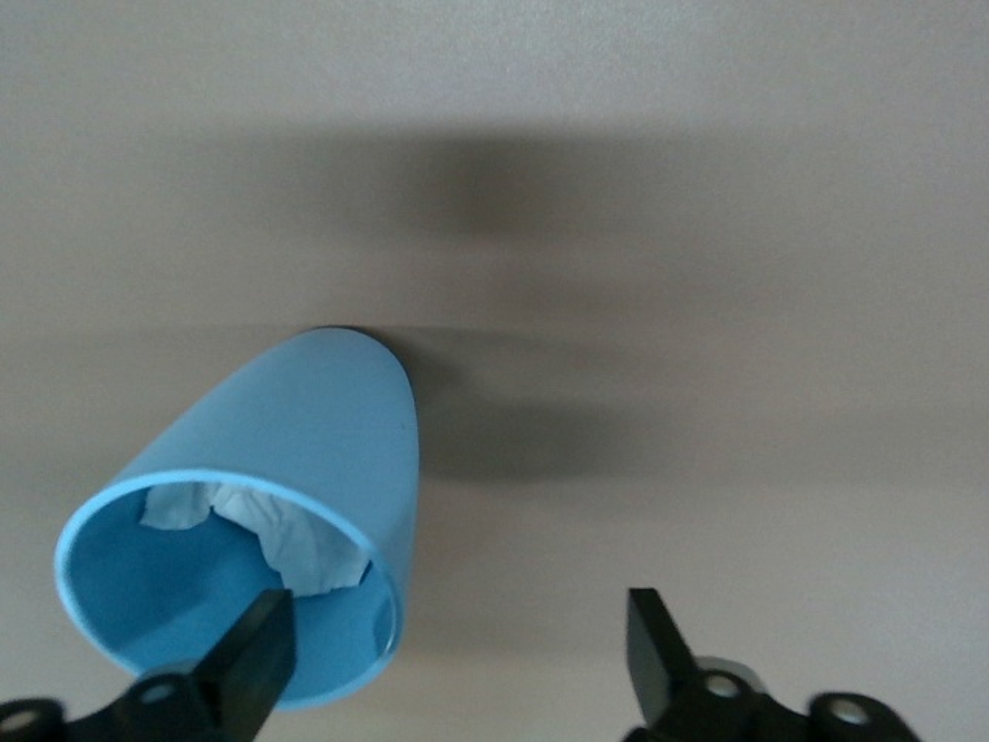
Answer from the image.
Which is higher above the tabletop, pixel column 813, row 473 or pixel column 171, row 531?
It's pixel column 171, row 531.
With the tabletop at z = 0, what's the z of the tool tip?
The tips are 8.3 cm up.
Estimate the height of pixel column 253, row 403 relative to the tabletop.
It's 7.1 cm up.
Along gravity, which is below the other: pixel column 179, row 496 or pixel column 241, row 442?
It's pixel column 179, row 496.
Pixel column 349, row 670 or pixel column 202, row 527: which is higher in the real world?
It's pixel column 349, row 670.
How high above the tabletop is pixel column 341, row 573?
It's 6.6 cm up.
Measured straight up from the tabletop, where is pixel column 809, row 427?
It's 0.0 cm up.
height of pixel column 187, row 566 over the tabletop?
Its height is 7.3 cm.
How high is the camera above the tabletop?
It's 19.9 cm up.
